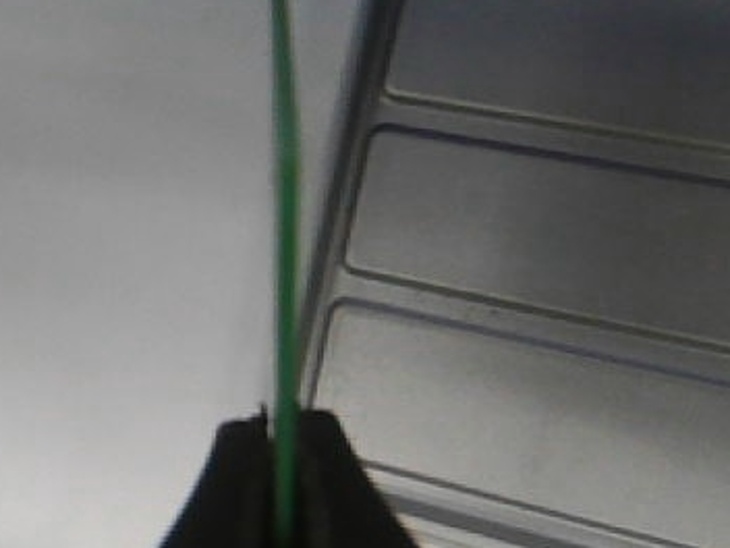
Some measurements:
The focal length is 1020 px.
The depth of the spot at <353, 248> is 253 mm.
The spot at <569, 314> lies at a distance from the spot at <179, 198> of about 102 mm.
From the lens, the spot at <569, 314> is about 244 mm away.
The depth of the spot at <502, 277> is 247 mm.
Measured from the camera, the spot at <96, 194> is 269 mm away.
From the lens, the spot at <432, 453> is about 248 mm away.
